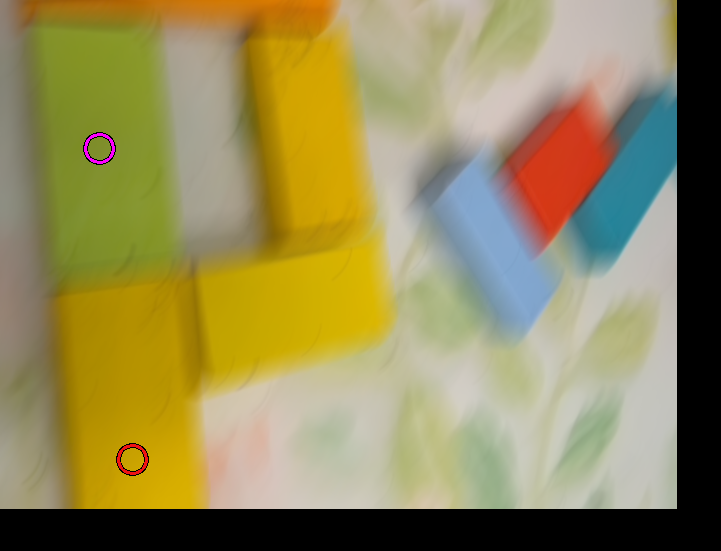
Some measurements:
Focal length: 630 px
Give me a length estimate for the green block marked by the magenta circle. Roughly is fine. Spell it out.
six centimetres
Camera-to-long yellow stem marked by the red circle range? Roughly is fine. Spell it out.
fifteen centimetres
